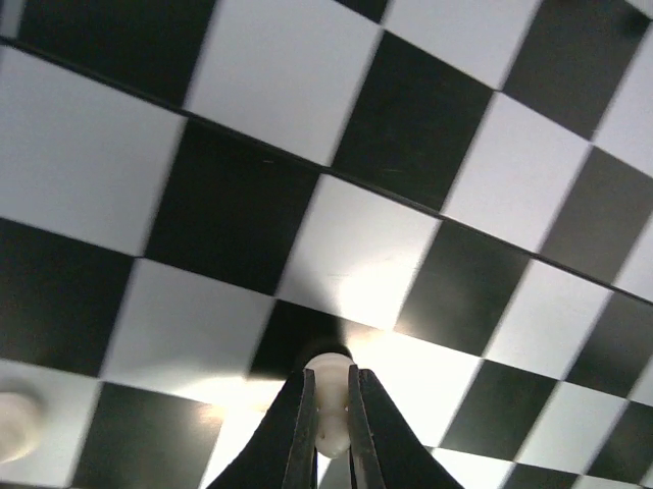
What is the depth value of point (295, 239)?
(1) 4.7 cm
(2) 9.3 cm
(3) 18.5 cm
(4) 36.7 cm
(2) 9.3 cm

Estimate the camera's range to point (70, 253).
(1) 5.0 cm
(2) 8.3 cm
(2) 8.3 cm

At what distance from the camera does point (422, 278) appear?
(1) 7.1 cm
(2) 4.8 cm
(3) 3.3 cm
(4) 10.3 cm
(4) 10.3 cm

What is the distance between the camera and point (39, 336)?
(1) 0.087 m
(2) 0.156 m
(1) 0.087 m

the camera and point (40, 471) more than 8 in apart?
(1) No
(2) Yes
(1) No

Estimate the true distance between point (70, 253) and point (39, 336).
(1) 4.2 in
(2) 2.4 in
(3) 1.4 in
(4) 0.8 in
(4) 0.8 in

